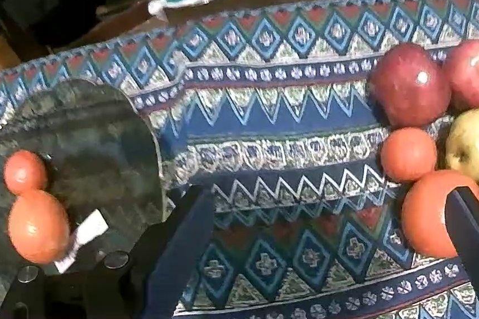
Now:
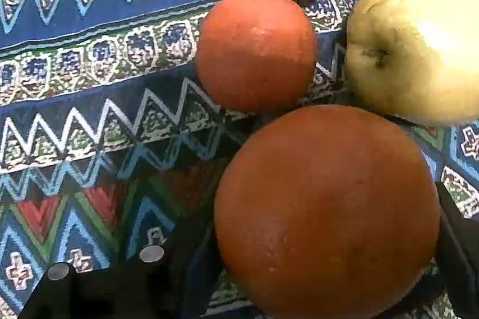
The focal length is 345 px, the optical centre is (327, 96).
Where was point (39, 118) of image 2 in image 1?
[281, 179]
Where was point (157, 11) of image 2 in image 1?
[345, 127]
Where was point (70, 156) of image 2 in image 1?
[303, 201]
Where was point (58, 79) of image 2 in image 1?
[291, 159]
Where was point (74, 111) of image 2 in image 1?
[304, 177]
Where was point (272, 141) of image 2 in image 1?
[434, 189]
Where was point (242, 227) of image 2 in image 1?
[425, 219]
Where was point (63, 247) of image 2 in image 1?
[301, 249]
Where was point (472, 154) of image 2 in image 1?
out of view
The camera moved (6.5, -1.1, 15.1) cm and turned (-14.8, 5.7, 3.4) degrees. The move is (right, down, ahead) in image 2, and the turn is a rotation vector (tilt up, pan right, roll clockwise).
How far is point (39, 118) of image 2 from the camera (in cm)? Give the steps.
Match in image 1: (281, 179)
Lens distortion: too large to triangulate
Depth by eye ~ 11.0 cm
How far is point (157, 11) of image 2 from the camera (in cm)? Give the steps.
Match in image 1: (345, 127)
Lens distortion: too large to triangulate
Depth by eye ~ 14.6 cm
